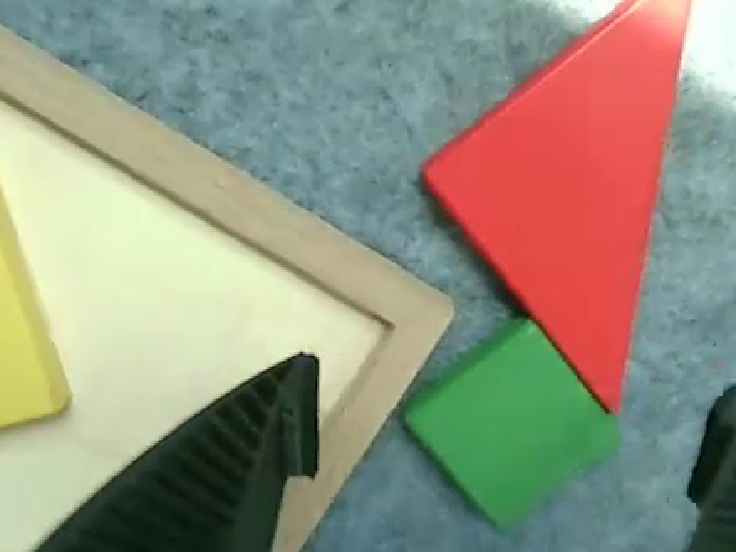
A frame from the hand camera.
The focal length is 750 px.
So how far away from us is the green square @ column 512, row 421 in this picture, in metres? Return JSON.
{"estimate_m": 0.165}

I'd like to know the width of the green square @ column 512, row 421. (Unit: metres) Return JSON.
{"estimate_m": 0.036}

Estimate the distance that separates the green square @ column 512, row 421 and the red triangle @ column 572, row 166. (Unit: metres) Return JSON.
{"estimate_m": 0.057}

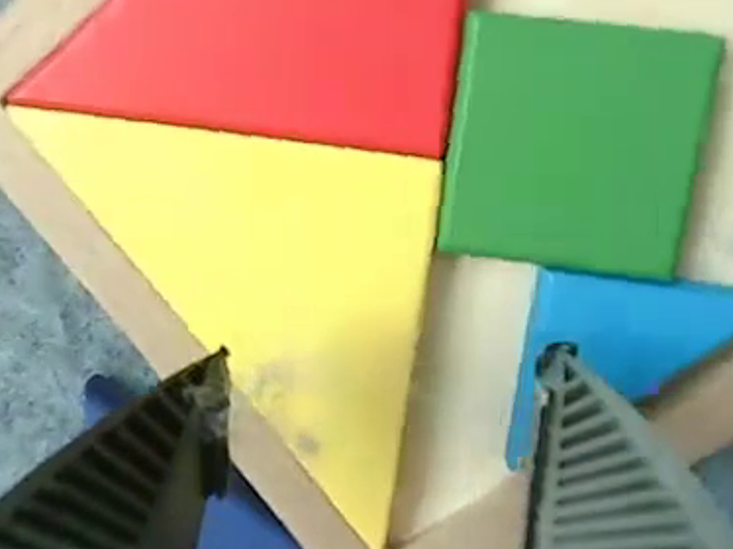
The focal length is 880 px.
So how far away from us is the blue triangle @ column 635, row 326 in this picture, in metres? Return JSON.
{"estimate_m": 0.135}

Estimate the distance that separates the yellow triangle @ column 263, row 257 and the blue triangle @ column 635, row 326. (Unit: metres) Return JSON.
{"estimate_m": 0.058}

